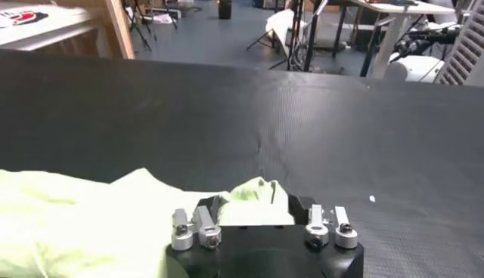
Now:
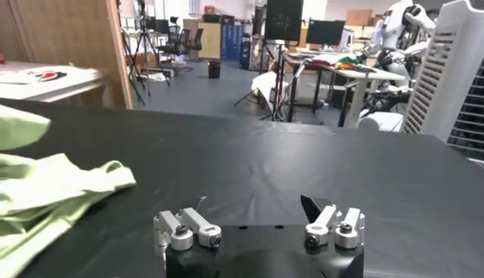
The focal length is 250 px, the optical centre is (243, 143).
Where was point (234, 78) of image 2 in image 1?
[246, 19]
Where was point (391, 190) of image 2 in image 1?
[452, 173]
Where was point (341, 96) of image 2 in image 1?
[367, 37]
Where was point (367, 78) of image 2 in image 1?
[405, 13]
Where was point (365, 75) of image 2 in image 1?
[404, 9]
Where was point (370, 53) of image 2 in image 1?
out of view
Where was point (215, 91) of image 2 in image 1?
[226, 34]
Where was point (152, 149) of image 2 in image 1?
[135, 111]
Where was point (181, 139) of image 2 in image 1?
[173, 97]
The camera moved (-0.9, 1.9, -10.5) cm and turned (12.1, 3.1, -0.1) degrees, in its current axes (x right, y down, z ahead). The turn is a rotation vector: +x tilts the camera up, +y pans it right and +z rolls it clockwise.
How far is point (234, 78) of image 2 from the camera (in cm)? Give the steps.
Same point in image 1: (246, 19)
Lens distortion: small
Corrected for the turn = (246, 19) rotated by (-12.1, -3.1, 0.1) degrees = (233, 79)
Disparity in x = 233 - 234 = -1 px, too small to triangulate
Depth by eye ≈ 525.9 cm
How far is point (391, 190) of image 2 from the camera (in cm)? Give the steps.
Same point in image 1: (452, 173)
Lens distortion: small
Corrected for the turn = (452, 173) rotated by (-12.1, -3.1, 0.1) degrees = (439, 227)
Disparity in x = 439 - 391 = 48 px
Pixels from centre = 439 - 243 = 196 px
Depth = (focal length × move right - pixels from centre × move ahead) / disparity = (250 × (-0.9) - 196 × (-10.5)) / 48 = (-225 - (-2058)) / 48 = 1833 / 48 = 38.2 cm
